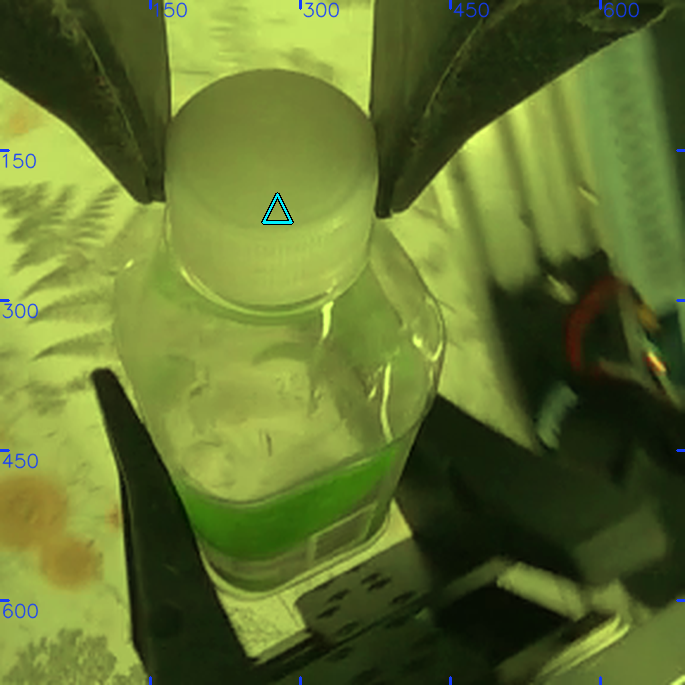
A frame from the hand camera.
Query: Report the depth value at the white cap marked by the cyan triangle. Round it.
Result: 13 centimeters
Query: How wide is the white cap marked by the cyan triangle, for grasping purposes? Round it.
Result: 3 centimeters
